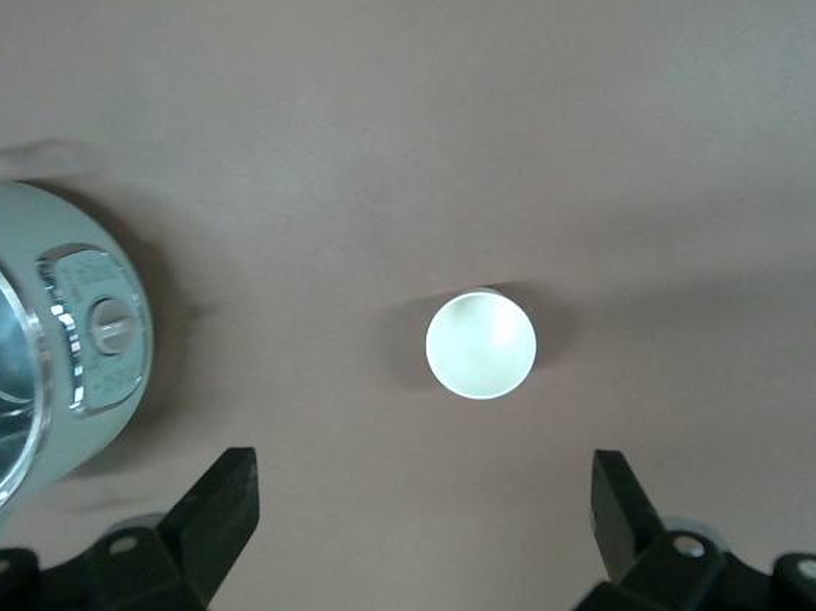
open gripper how much for the cup at (x=479, y=336)?

roughly 88 mm

Guess how far the cup at (x=479, y=336) is from the lens.

roughly 476 mm

